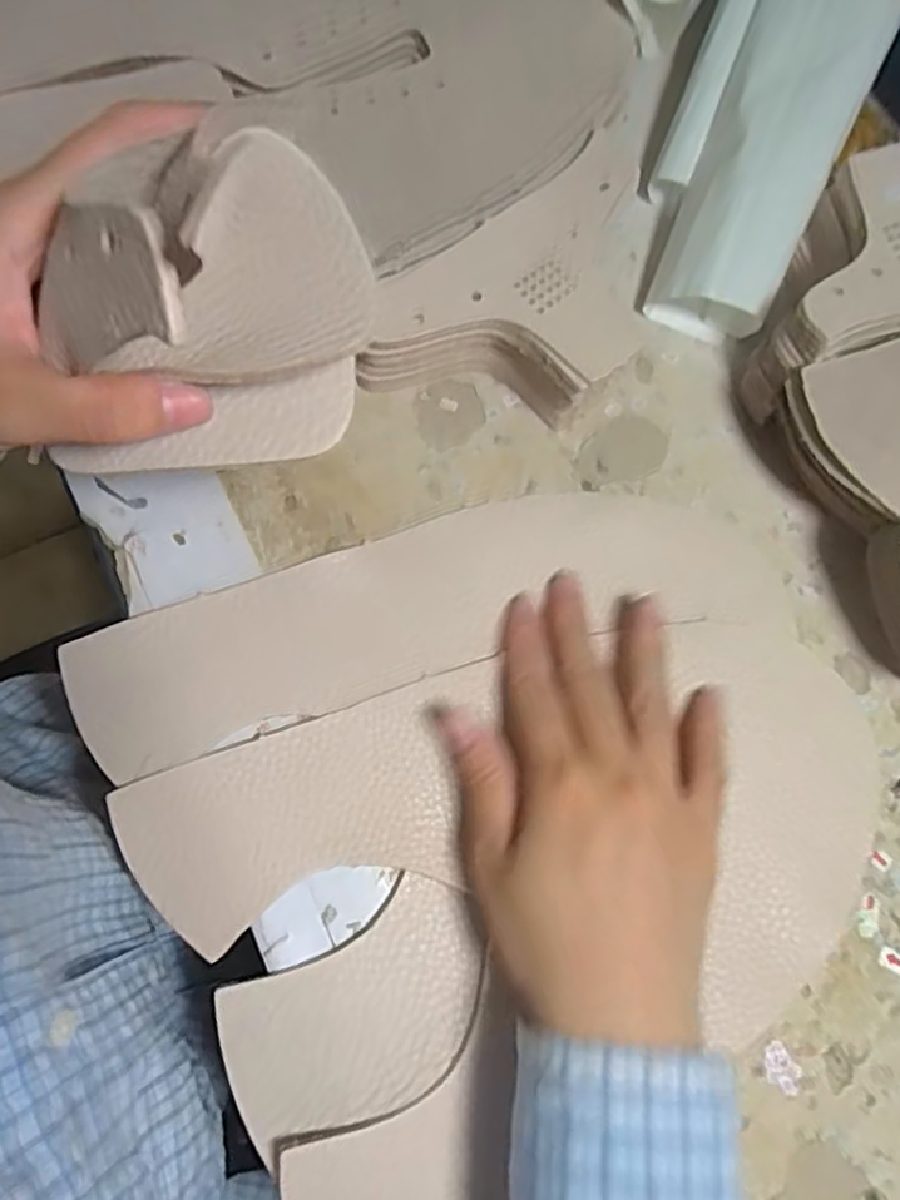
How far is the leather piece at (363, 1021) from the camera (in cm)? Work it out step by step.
Opposite edges: (234, 1102), (481, 948)
Real span ≈ 10.5 cm
Apparent span = √((481 - 234)² + (1102 - 948)²) = 291 px
Focal length ≈ 790 px
Distance from the camera = focal length · real span / apparent span = 790 · 10.5 / 291 = 28.5 cm
